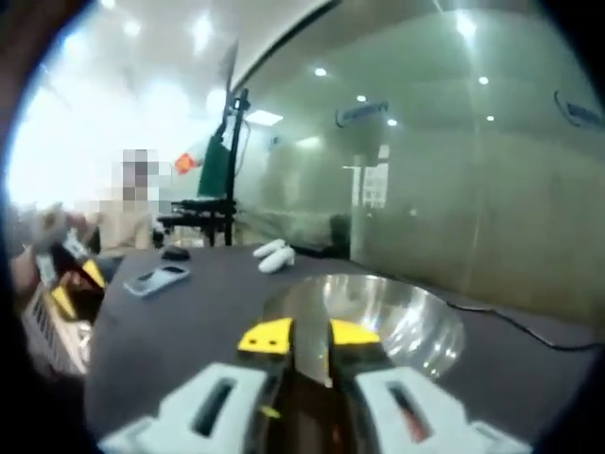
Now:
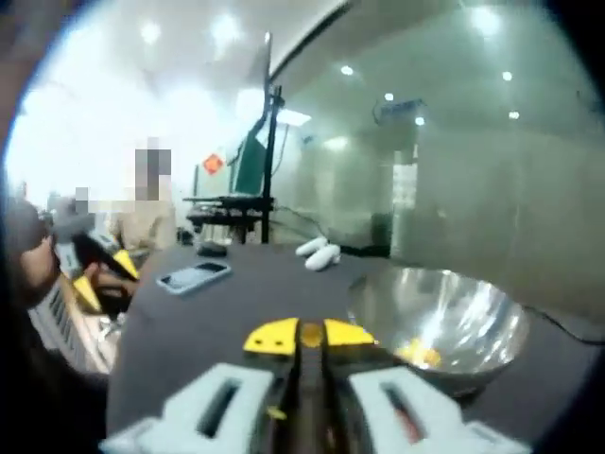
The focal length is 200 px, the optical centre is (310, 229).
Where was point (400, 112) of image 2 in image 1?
[363, 115]
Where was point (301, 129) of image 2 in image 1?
[270, 129]
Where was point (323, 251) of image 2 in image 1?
[278, 253]
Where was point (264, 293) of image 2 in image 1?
[218, 296]
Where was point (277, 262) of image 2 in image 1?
[237, 265]
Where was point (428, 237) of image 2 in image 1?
[389, 240]
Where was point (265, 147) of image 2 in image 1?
[228, 149]
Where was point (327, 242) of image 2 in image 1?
[284, 244]
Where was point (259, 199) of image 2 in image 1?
[222, 201]
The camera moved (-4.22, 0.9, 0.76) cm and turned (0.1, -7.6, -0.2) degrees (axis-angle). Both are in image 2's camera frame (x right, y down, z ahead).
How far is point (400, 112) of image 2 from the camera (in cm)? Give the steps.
Match in image 1: (363, 115)
Lens distortion: too large to triangulate
Estimated depth ≈ 55.5 cm
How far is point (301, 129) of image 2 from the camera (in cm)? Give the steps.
Match in image 1: (270, 129)
Lens distortion: too large to triangulate
Estimated depth ≈ 116.8 cm
